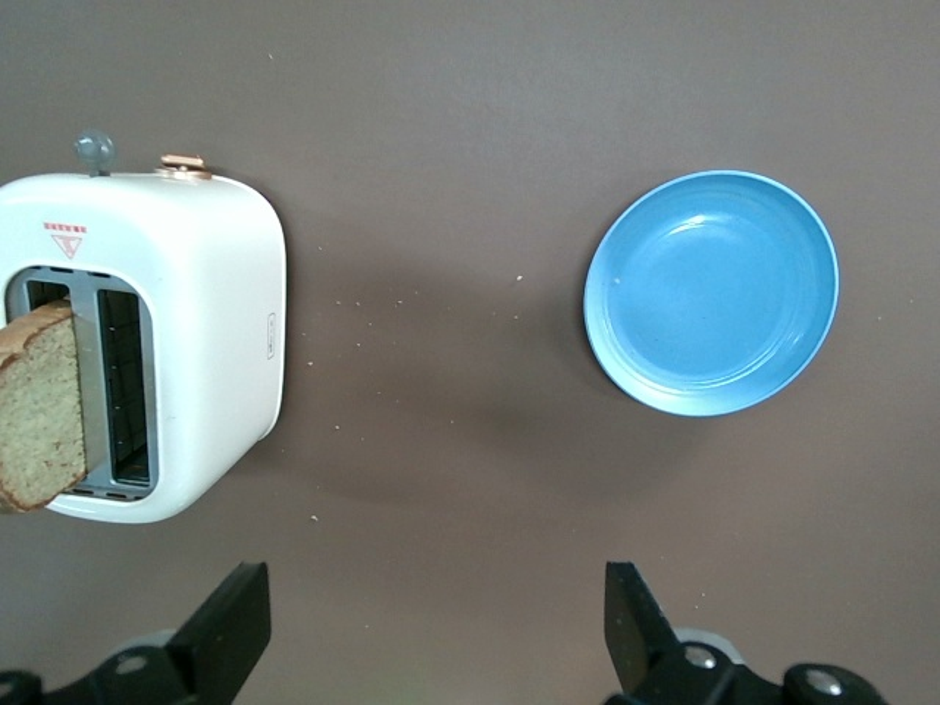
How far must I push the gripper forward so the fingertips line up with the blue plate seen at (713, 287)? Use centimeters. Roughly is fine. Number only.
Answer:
31
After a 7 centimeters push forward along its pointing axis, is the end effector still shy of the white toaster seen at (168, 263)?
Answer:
Yes
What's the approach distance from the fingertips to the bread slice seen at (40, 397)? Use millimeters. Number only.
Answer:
155
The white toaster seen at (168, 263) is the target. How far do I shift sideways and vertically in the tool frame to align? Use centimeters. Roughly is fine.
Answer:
17 left and 10 up
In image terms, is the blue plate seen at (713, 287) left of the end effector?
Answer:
No
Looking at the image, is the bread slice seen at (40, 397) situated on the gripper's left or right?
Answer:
left
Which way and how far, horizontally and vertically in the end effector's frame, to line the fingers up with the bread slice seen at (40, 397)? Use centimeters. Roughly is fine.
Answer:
23 left and 3 up
